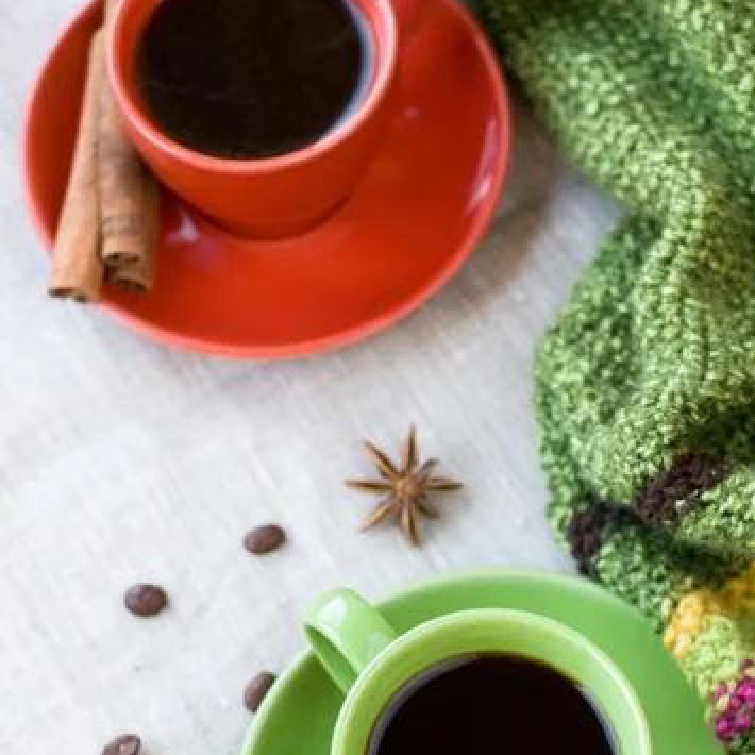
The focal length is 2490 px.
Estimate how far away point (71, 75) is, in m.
0.659
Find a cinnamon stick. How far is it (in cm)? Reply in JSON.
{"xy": [124, 186], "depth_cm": 63.8}
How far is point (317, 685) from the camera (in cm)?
61.2
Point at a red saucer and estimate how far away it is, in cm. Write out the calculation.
Location: (330, 258)
Edges: (45, 241), (505, 173)
Size in the image = √((505 − 45)² + (241 − 173)²) = 465 px
Physical size ≈ 12.2 cm
Depth = focal length × physical size / size in the image = 2490 × 12.2 / 465 = 65.3 cm
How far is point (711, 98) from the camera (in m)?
0.647
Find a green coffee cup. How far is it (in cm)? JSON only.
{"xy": [394, 670], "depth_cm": 57.8}
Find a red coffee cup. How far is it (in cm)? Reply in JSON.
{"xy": [358, 135], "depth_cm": 61.6}
